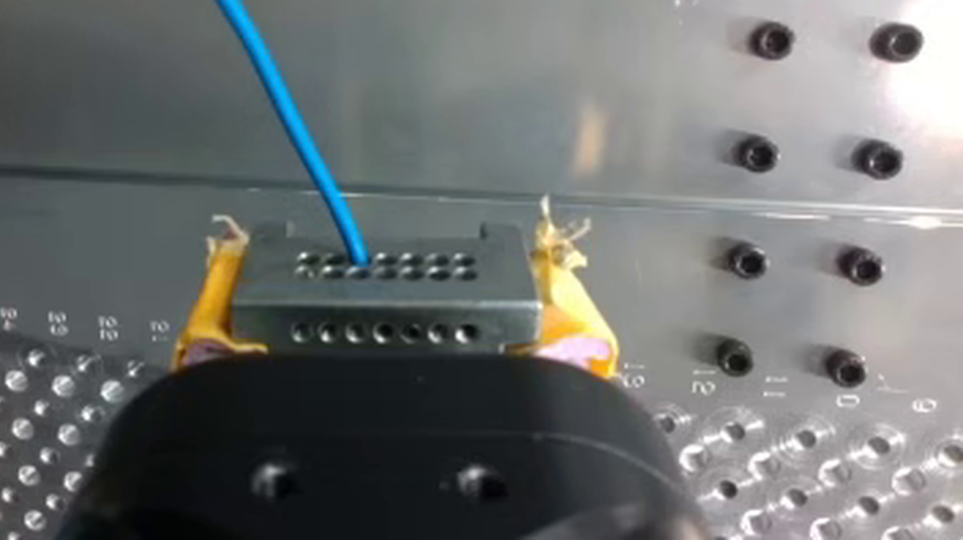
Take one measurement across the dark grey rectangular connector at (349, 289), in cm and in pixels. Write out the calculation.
Physical span ≈ 4.4 cm
Edges: (238, 291), (532, 287)
Apparent span = √((532 − 238)² + (291 − 287)²) = 294 px
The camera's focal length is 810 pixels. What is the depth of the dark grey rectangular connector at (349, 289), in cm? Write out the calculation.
Depth = focal length × physical span ÷ apparent span = 810 × 4.4 ÷ 294 = 12.1 cm
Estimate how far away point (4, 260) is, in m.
0.293
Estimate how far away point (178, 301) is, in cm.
28.1
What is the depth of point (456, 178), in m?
0.247
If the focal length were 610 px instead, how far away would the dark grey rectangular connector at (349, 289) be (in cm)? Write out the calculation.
Depth = focal length × physical span ÷ apparent span = 610 × 4.4 ÷ 294 = 9.1 cm
